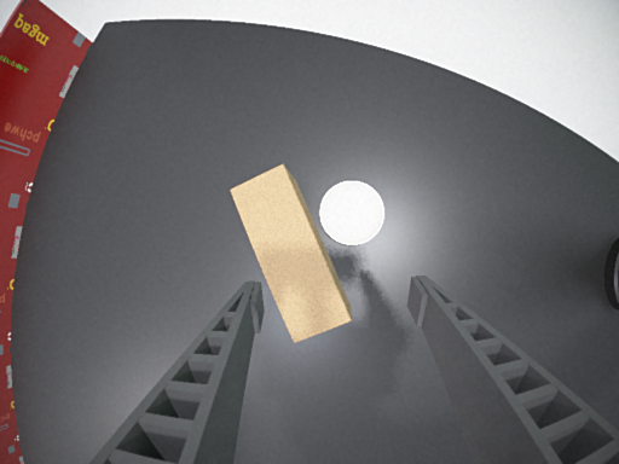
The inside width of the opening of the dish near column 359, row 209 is 5.2 cm.
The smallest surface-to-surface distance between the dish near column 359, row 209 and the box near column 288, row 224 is 0.6 cm.
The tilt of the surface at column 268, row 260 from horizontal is 0°.
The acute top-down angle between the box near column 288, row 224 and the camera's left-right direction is 66°.
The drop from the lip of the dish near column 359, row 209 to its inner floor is 0.8 cm.
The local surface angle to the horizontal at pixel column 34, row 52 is 90°.
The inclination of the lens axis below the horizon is 82°.
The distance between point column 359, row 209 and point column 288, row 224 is 7.8 cm.
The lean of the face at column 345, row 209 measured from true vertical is 90°.
